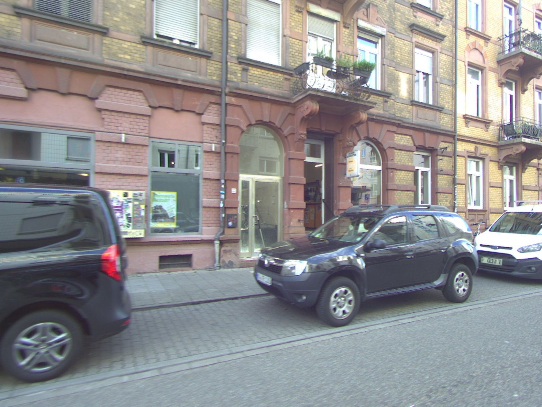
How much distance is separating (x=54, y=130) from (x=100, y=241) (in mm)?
5642

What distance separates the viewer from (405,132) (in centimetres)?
1198

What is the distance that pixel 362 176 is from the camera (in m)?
12.0

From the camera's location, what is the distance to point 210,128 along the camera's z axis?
8868 mm

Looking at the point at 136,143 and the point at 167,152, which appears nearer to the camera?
the point at 136,143

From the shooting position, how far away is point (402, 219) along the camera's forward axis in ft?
18.4

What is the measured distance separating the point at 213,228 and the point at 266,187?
124 inches

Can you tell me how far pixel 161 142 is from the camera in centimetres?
898

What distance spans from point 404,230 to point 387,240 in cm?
33

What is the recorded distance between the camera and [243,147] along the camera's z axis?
533 inches

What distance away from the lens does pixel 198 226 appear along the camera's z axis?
8.70m

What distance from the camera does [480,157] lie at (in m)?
14.1

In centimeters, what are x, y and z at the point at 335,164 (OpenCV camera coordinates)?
(202, -116, 1055)

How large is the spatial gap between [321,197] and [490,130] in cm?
889

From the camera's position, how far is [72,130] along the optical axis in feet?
24.7

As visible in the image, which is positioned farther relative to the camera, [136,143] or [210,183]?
[210,183]

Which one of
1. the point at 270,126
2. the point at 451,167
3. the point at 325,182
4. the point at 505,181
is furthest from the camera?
the point at 505,181

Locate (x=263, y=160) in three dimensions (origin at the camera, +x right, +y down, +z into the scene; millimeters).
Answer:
(-268, -1455, 11856)

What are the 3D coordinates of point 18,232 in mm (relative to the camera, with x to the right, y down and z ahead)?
(-2338, 258, 3251)

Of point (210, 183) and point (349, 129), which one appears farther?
point (349, 129)

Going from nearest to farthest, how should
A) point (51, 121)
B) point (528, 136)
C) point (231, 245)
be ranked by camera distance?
point (51, 121) < point (231, 245) < point (528, 136)

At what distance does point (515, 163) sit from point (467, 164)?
2575 millimetres

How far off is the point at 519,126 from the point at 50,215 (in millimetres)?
16553
